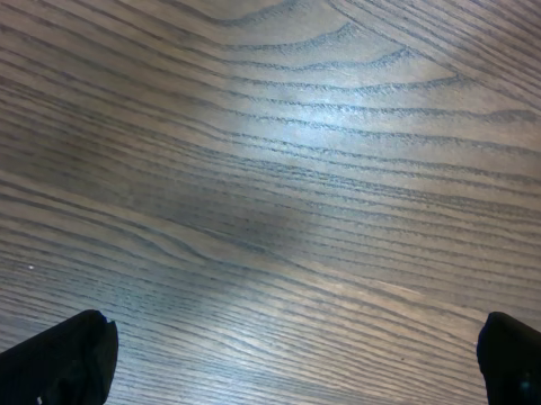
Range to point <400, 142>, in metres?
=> 0.191 m
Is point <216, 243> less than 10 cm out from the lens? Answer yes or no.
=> No
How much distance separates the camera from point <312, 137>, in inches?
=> 7.3 in
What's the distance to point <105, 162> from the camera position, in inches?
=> 6.9 in
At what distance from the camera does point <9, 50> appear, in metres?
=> 0.160 m
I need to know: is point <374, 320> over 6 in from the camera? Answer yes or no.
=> Yes
